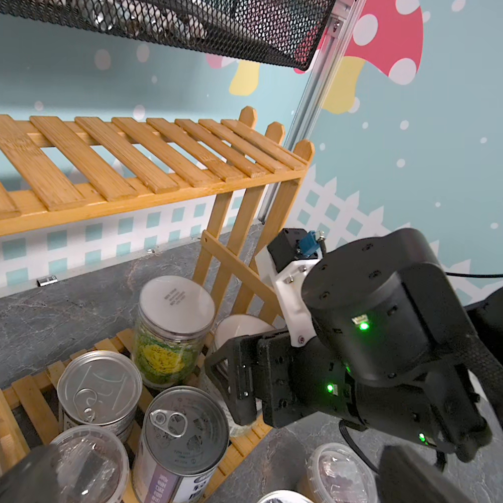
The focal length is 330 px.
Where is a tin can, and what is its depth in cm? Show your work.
Pixel: (185, 440)
Edges: (140, 438), (217, 467)
Span in pixels = sqrt((217 - 140)^2 + (467 - 438)^2) = 82 px
Real span: about 6.5 cm
Distance from the camera = focal length * real span / span in pixels = 330 * 6.5 / 82 = 26.2 cm
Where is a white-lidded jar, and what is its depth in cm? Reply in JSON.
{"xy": [337, 483], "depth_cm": 33.2}
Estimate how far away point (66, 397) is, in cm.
29.5
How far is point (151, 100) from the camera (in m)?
0.493
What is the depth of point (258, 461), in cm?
38.9
